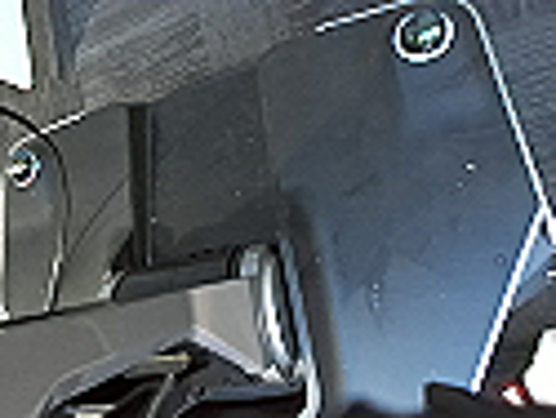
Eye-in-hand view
**Question:** Estimate depth: the surface at <429, 144>. (in cm) Answer in a sentence.
**Answer:** It's about 39.1 centimetres away.

**Question:** From this vantage point, how far off is the surface at <117, 73> in cm? Tell me briefly.
**Answer:** 82.2 centimetres.

**Question:** Does the surface at <68, 51> or the surface at <411, 206> sit farther from the camera? Answer in a sentence.
**Answer:** I'd go with the surface at <68, 51>.

**Question:** Quick one: depth of the surface at <513, 211> in cm? Tell me briefly.
**Answer:** Roughly 36.1 centimetres from the viewpoint.

**Question:** Depth estimate for the surface at <455, 104>, please. (in cm) Tell me briefly.
**Answer:** Estimated at 39.2 centimetres.

**Question:** Is the surface at <482, 357> less than 50 centimetres away from where the picture was taken?
**Answer:** Yep

